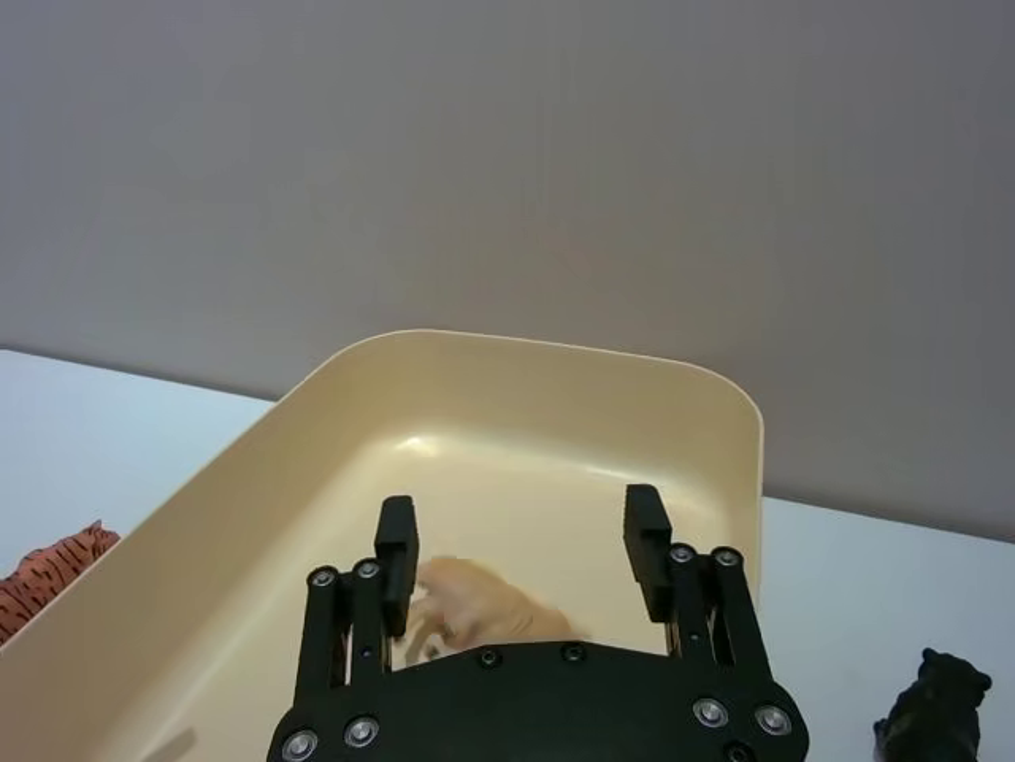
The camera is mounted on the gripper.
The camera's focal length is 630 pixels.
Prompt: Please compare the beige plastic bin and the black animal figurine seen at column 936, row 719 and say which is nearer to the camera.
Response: The black animal figurine

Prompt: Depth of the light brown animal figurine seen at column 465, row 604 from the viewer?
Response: 0.304 m

